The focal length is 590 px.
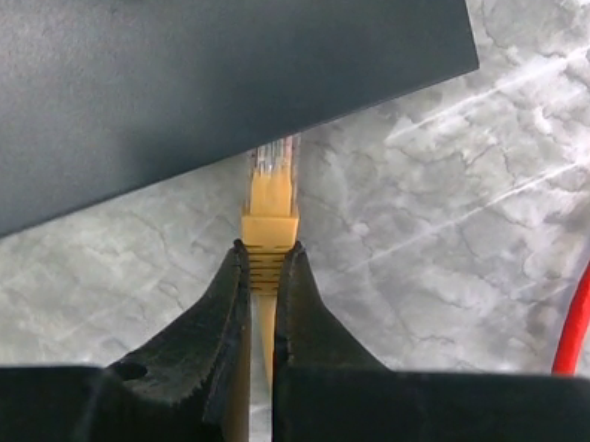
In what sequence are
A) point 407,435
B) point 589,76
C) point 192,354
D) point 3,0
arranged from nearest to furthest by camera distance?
1. point 407,435
2. point 192,354
3. point 3,0
4. point 589,76

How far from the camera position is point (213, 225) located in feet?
0.49

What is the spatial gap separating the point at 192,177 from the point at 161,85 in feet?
0.11

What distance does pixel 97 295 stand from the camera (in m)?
0.15

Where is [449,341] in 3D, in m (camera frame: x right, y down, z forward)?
(0.045, 0.035, 0.172)

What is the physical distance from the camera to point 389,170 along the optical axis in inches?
5.94

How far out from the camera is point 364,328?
16.7 centimetres

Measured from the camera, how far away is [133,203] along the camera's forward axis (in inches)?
5.75

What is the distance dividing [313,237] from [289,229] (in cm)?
2.2

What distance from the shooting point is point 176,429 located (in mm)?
48

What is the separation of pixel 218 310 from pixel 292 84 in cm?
4.9

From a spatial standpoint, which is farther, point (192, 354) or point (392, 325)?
point (392, 325)

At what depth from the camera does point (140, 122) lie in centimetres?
11.8

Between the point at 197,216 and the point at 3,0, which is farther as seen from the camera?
the point at 197,216

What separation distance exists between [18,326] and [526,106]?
0.472ft

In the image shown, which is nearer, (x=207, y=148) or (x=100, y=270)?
(x=207, y=148)

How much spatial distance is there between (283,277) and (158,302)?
0.159 ft

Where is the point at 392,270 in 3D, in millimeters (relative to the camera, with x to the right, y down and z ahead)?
(27, 13, 161)

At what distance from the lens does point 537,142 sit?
0.502ft

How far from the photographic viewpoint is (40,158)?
11.8cm

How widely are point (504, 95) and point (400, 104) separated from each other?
0.03 meters

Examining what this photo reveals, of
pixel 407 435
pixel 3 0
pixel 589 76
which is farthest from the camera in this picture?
pixel 589 76

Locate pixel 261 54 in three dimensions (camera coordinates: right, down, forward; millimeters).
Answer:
(-7, -34, 117)
